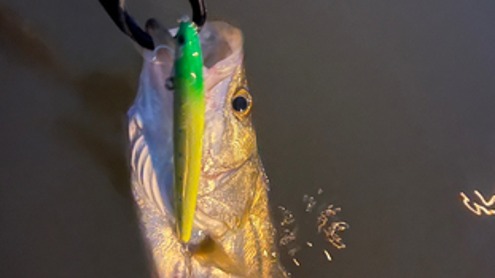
what length is the green lure seen at (187,126)
A rough figure will do.
close to 5 in
Please report the distance between the lens and the green lure seen at (187,126). A rough figure will do.
It's 14 in away.
